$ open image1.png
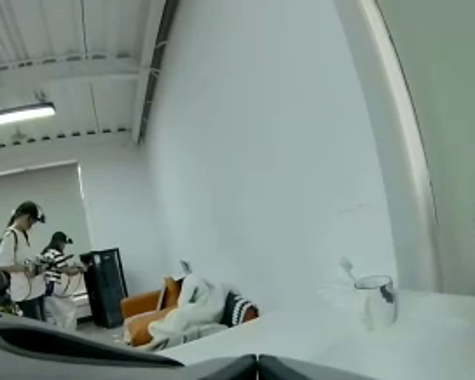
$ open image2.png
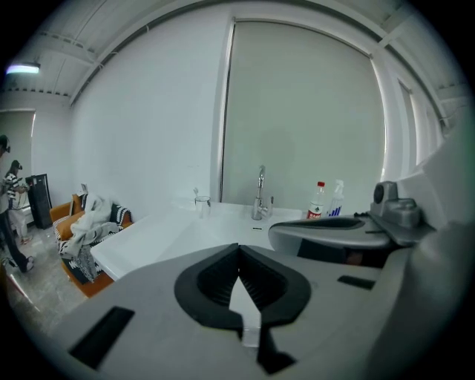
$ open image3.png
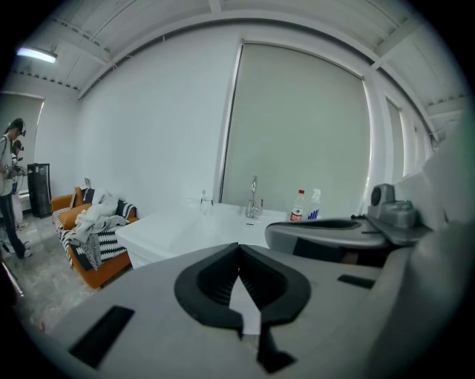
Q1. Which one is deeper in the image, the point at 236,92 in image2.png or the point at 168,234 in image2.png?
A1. The point at 236,92 in image2.png is further away.

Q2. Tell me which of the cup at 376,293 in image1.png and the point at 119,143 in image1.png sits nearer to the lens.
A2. The cup at 376,293 in image1.png is closer.

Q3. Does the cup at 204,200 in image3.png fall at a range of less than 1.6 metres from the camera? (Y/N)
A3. Y

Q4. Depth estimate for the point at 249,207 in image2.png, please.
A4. 0.59 metres, roughly.

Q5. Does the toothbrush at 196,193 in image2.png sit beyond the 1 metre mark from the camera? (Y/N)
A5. N

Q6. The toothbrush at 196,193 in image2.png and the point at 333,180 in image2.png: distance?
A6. Just about 0.93 metres.

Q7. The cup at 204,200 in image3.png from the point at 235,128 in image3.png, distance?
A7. It's about 0.61 metres.

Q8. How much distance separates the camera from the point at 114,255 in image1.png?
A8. It's 3.10 metres away.

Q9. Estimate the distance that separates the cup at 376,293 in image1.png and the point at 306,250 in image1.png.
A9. Looks like 0.35 metres.

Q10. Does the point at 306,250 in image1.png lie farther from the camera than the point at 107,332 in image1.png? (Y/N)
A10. N

